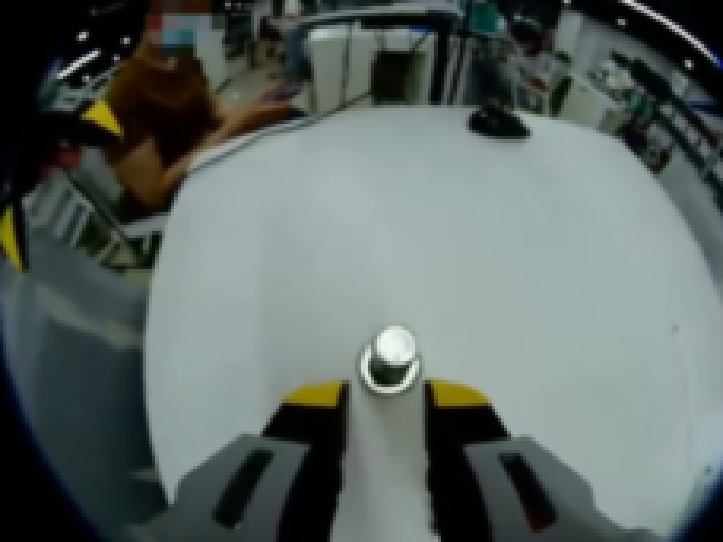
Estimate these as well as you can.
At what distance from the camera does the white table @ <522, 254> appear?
about 0.188 m
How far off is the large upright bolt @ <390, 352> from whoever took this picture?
about 0.091 m
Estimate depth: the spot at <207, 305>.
about 0.179 m
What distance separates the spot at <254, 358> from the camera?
about 0.156 m
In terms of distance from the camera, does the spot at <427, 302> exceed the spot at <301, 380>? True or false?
true
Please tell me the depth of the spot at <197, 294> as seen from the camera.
about 0.184 m
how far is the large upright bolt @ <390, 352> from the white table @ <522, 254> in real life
about 0.169 m
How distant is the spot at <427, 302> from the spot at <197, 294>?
about 0.189 m
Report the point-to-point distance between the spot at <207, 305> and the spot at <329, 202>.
about 0.142 m
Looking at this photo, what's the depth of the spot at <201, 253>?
about 0.207 m
